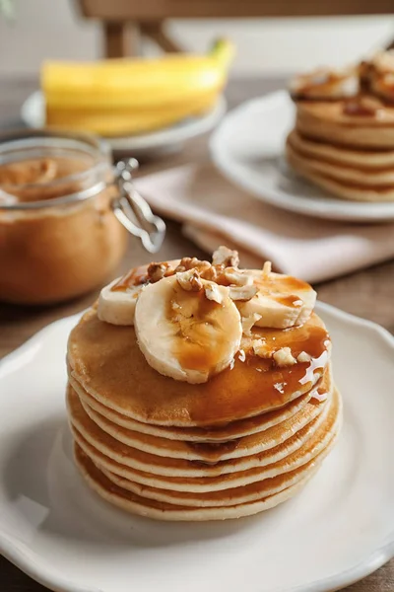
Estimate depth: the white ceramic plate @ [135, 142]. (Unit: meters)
~0.781 meters

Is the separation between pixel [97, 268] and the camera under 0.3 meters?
no

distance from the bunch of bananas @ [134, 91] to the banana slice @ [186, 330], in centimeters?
~38.5 centimeters

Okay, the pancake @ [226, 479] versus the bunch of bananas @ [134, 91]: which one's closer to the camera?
the pancake

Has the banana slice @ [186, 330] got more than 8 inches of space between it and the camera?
yes

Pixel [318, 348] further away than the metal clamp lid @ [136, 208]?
no

